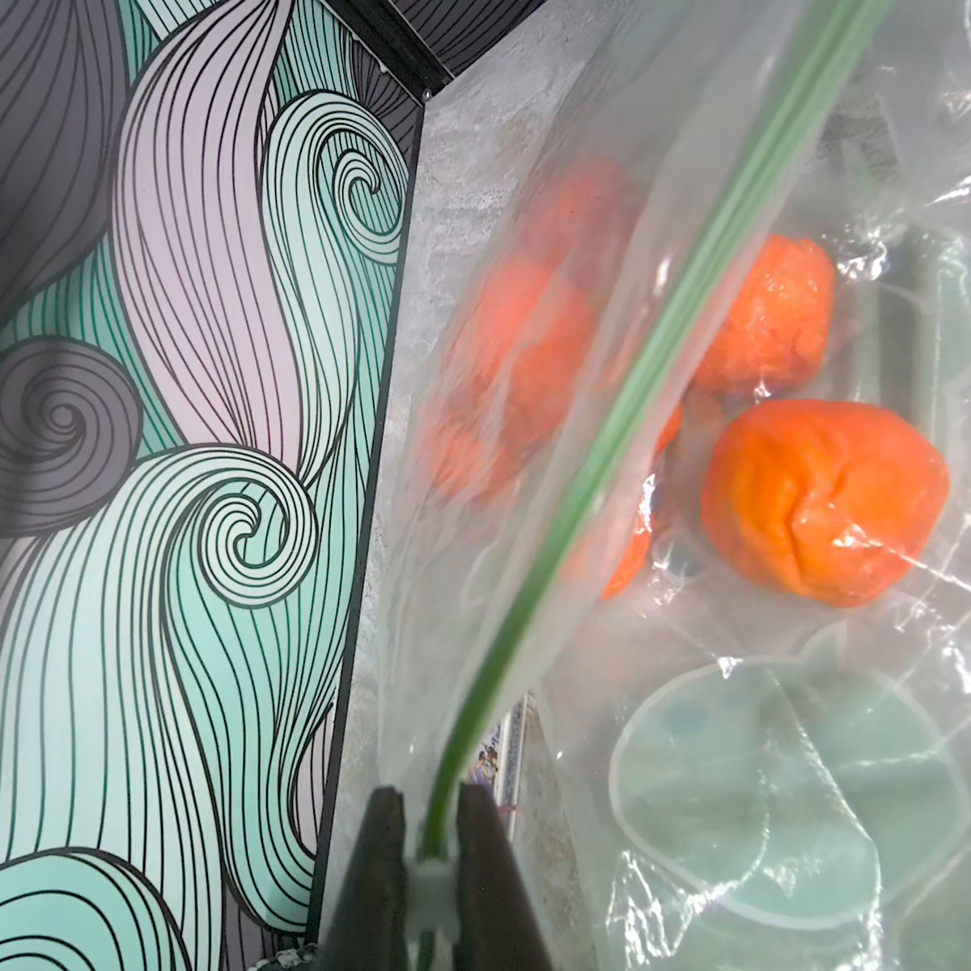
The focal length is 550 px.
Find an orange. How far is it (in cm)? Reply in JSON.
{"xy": [824, 487], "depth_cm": 19.4}
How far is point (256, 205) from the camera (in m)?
0.446
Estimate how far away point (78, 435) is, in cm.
35.2
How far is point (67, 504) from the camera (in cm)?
34.4
